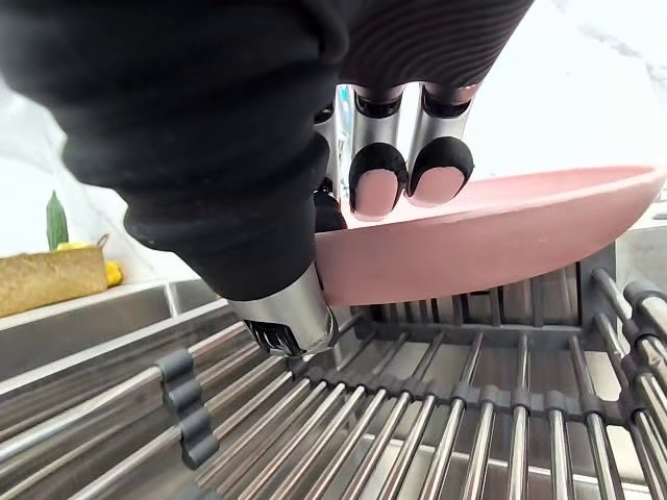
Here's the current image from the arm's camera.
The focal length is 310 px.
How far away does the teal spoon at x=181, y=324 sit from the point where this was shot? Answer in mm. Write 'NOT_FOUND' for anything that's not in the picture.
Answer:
NOT_FOUND
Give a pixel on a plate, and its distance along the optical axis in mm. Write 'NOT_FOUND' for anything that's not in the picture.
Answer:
x=499, y=235, 79 millimeters
